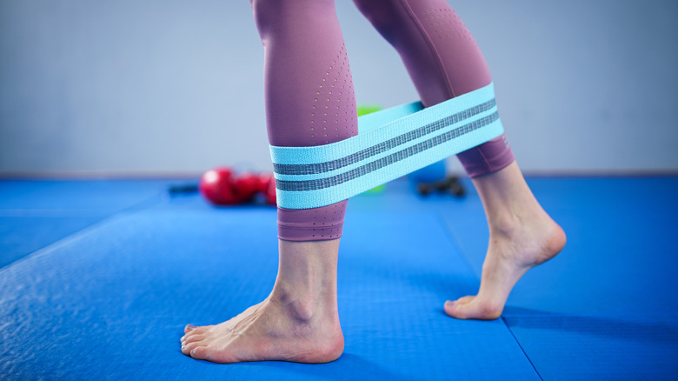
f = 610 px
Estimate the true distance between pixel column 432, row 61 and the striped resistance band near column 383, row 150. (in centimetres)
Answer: About 18.4 centimetres, straight-line.
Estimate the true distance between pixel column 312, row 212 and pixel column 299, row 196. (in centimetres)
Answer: About 3.0 centimetres, straight-line.
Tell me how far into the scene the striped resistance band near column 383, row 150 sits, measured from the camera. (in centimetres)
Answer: About 90.5 centimetres from the camera.
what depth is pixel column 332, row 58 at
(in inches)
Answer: 33.2 inches or so.
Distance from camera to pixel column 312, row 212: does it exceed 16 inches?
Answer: Yes
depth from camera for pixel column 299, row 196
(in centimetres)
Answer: Roughly 86.5 centimetres.
